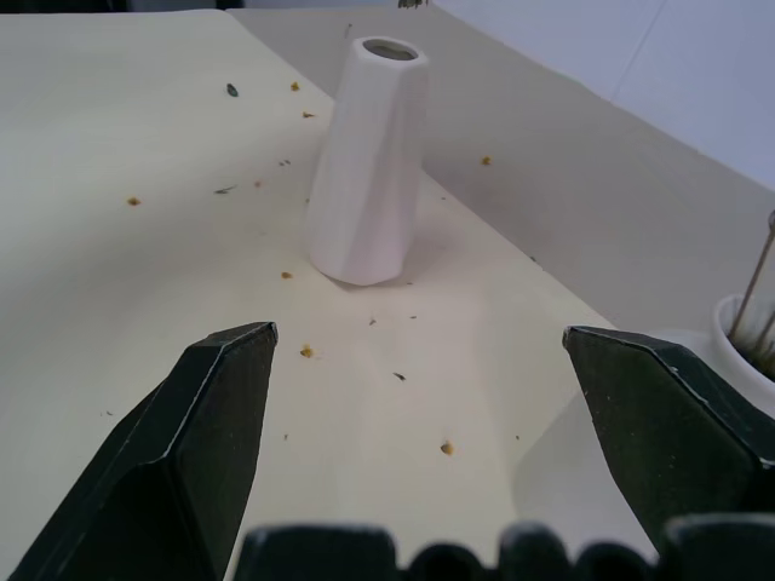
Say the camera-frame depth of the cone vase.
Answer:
10.7 in
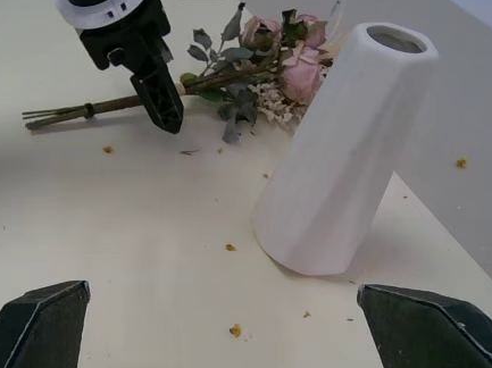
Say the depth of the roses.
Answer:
16.2 in
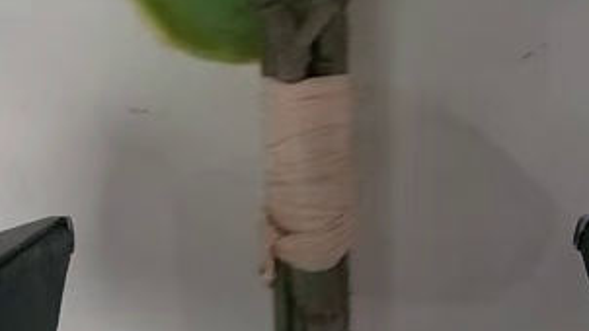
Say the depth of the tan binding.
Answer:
4.2 in
